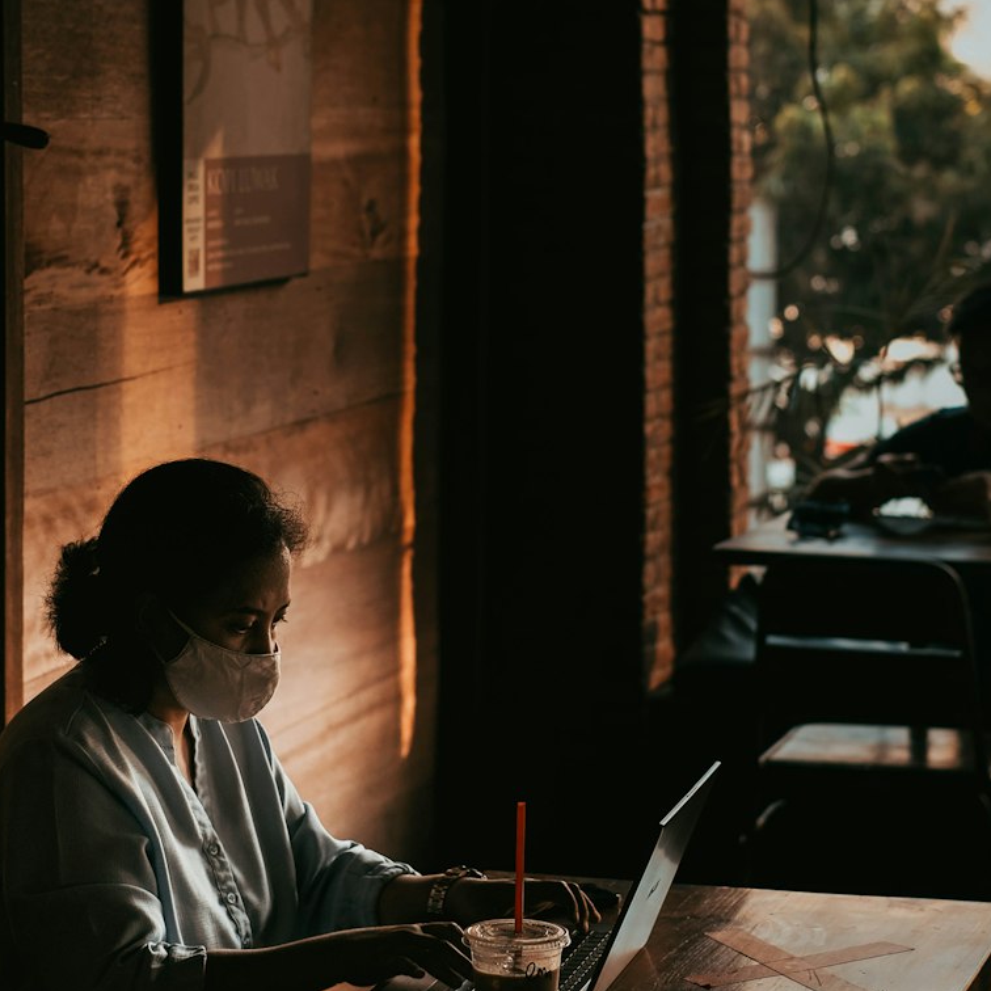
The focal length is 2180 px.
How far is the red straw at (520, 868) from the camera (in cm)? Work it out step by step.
Opposite edges: (521, 801), (519, 933)
Real size ≈ 11.7 cm
Apparent size = sqrt((521 - 519)^2 + (933 - 801)^2) = 132 px
Distance from the camera = focal length * real size / apparent size = 2180 * 11.7 / 132 = 193.2 cm
